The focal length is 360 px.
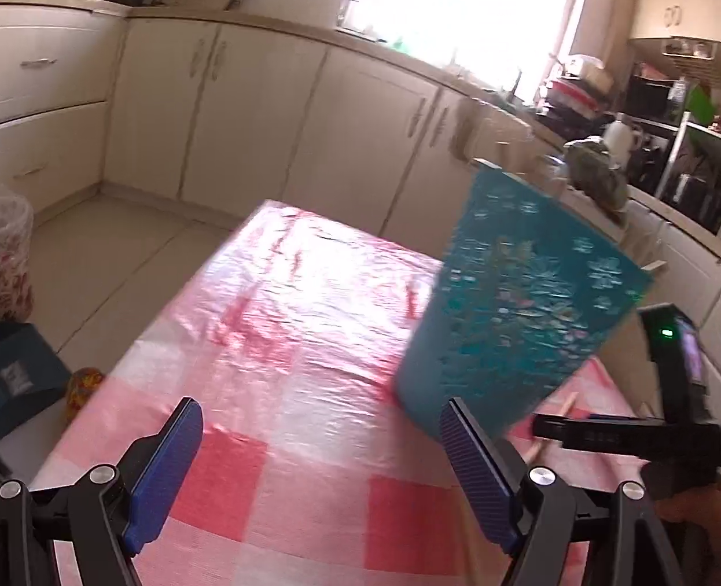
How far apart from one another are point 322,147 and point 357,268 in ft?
2.781

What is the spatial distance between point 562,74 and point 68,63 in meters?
1.942

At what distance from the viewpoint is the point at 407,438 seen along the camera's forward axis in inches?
8.05

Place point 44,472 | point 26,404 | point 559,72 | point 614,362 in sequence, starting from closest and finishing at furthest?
point 44,472 < point 26,404 < point 614,362 < point 559,72

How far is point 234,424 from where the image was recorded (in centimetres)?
16.3

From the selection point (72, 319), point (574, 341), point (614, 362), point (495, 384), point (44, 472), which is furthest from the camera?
point (614, 362)

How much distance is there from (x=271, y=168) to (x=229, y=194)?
0.592ft

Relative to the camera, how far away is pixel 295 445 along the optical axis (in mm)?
169

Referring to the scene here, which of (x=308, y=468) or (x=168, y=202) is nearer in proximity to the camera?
(x=308, y=468)

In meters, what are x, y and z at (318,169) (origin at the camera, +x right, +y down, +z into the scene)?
(-0.131, -0.405, 1.115)

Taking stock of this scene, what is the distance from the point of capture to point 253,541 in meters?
0.117

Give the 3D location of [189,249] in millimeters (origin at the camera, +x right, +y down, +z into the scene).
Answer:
(-551, -146, 1058)

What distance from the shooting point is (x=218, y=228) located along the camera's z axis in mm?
1233

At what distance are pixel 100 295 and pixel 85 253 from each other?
0.220 metres

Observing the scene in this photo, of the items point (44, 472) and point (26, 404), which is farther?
point (26, 404)

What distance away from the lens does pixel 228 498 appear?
129 millimetres

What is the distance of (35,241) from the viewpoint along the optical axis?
2.512ft

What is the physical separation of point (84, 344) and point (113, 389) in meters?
0.674

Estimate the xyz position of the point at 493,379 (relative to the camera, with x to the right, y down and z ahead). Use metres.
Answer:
(0.074, 0.046, 0.181)

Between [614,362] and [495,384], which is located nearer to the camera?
[495,384]

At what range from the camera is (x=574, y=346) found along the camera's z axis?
157 millimetres

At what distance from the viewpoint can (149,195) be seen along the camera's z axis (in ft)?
3.724

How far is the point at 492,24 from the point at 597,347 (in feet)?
5.938
